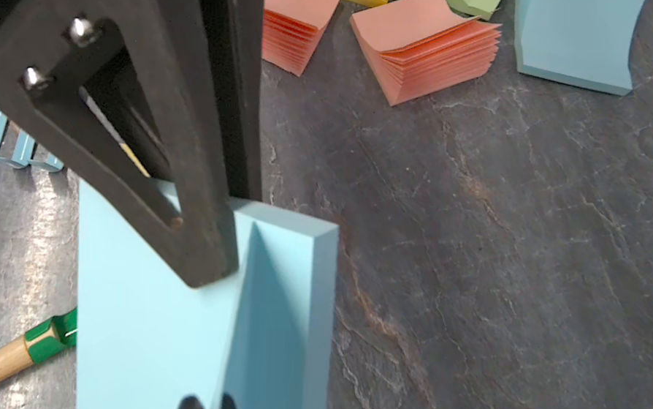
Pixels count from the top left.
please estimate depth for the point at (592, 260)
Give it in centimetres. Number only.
37.9
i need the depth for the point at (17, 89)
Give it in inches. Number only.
4.0
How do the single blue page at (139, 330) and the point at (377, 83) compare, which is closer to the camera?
single blue page at (139, 330)
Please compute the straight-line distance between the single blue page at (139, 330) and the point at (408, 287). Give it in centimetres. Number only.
23.9
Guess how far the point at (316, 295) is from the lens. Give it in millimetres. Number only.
123
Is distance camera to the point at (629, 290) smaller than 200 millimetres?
no
